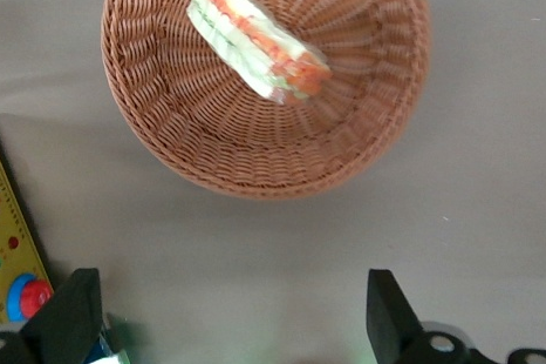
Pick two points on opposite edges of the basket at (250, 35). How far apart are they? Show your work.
Real span ≈ 28.7 cm
Endpoints: (102, 35), (428, 35)
Span in the image = 428 − 102 = 326 px
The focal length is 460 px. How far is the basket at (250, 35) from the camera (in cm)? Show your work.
Distance = focal length × real span / span in the image = 460 × 28.7 / 326 = 40.5 cm
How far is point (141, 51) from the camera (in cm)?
43.4
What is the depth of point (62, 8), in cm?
45.0
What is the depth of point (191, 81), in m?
0.462
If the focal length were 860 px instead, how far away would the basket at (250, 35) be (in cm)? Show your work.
Distance = focal length × real span / span in the image = 860 × 28.7 / 326 = 75.7 cm
